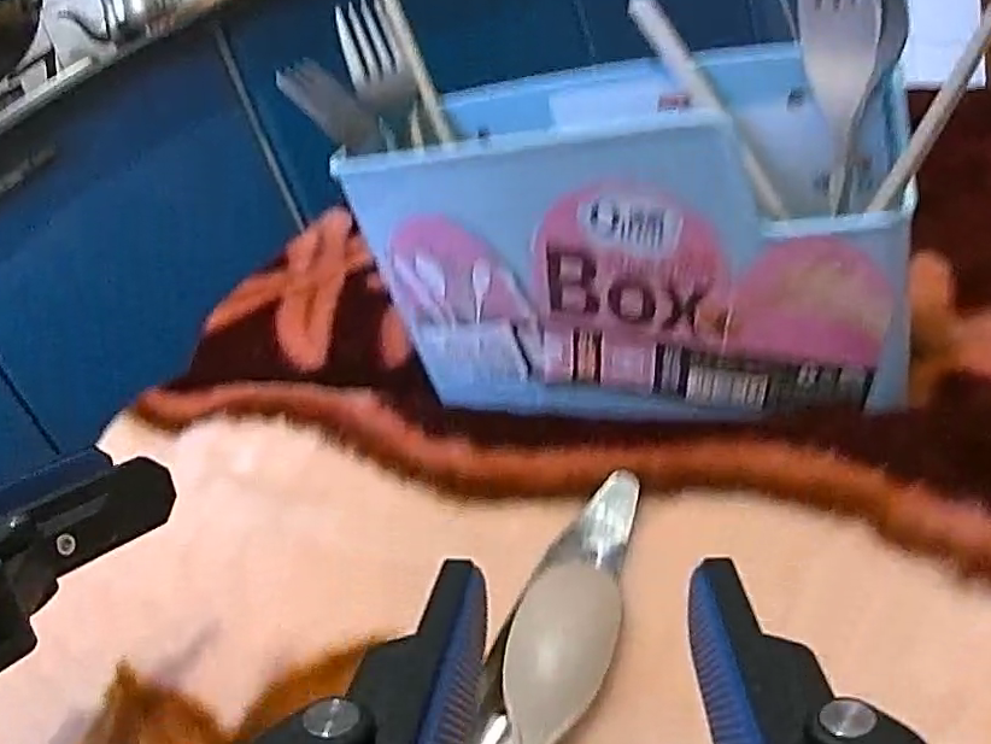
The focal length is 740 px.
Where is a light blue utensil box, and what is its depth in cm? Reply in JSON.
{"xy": [582, 255], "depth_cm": 22.4}
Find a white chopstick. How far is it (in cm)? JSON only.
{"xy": [643, 9], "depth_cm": 22.5}
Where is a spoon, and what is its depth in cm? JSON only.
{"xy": [563, 640], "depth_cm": 18.8}
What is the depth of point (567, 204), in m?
0.213
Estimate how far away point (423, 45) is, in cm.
80.2
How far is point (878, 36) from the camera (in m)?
0.199
